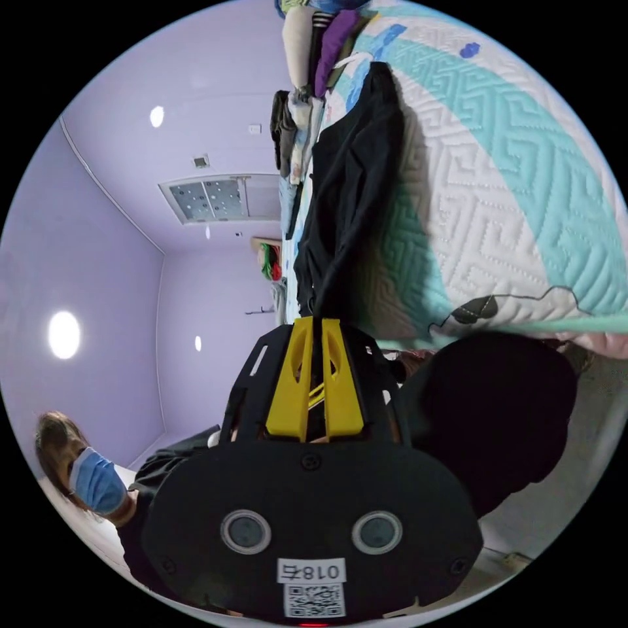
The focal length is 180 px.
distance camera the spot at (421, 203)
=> 11.3 centimetres
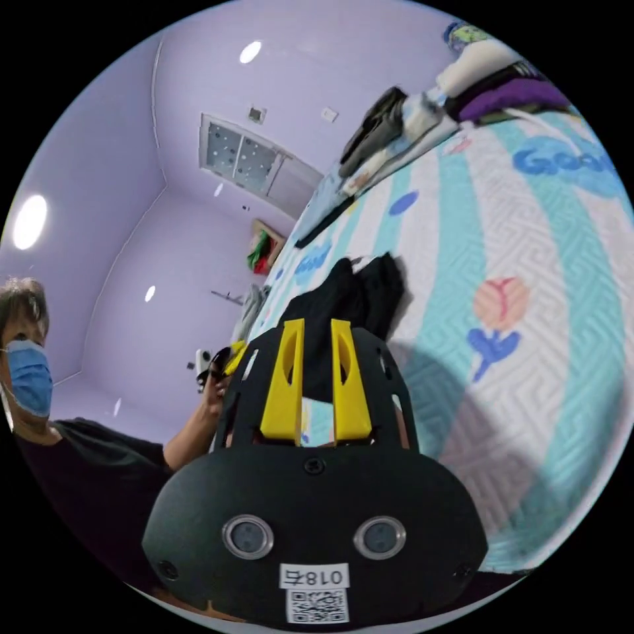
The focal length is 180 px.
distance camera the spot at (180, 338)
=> 215.8 centimetres
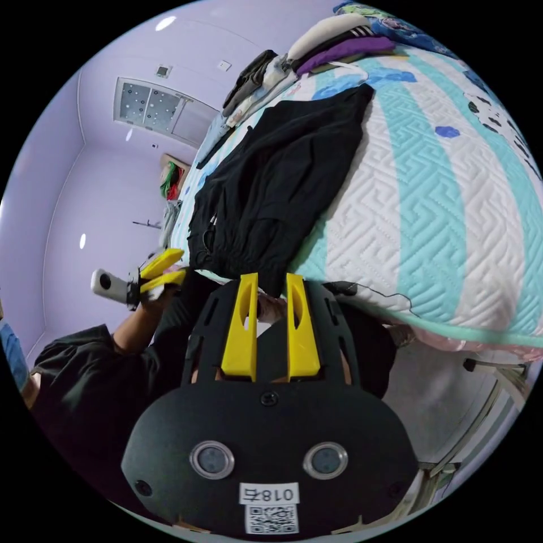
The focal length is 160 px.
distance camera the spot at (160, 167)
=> 188.9 centimetres
